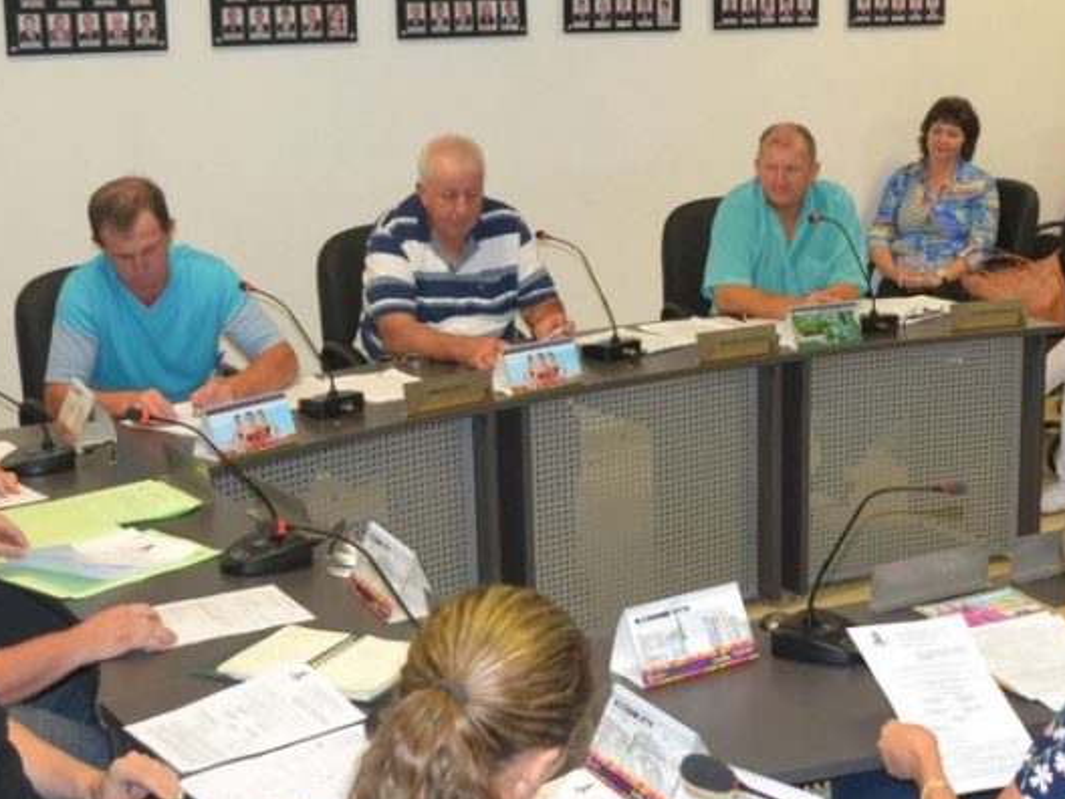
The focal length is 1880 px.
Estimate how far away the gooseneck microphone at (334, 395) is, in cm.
406.2
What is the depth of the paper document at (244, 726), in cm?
256.6
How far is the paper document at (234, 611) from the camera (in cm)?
295.3
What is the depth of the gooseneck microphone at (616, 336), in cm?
468.4
